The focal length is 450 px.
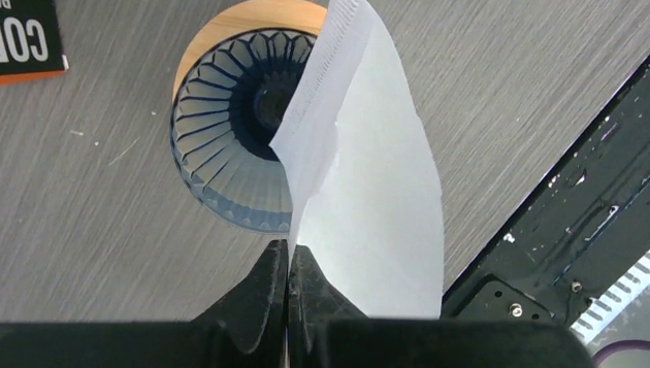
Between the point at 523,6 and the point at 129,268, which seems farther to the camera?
the point at 129,268

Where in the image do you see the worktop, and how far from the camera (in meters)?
(42, 181), 0.361 meters

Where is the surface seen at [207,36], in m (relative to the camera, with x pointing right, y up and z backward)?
(-0.064, 0.080, -0.240)

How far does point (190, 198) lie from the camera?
0.36m

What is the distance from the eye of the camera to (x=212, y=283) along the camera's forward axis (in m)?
0.39

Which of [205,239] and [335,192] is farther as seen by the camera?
[205,239]

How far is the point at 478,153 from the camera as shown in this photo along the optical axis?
0.36m

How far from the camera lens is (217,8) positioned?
0.32 m

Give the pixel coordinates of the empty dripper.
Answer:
(223, 121)

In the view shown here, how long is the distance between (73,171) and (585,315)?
1.490 ft

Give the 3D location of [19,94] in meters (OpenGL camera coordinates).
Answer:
(-0.245, 0.072, -0.339)

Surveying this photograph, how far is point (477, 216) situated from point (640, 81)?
0.15 metres

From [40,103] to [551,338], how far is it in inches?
15.75

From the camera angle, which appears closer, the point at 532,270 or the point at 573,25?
the point at 573,25

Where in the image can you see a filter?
[371, 203]

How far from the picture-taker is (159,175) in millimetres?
360

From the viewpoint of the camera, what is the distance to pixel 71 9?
32.2cm

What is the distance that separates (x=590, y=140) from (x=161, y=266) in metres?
0.36

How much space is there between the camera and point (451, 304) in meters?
0.40

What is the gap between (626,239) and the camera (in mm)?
375
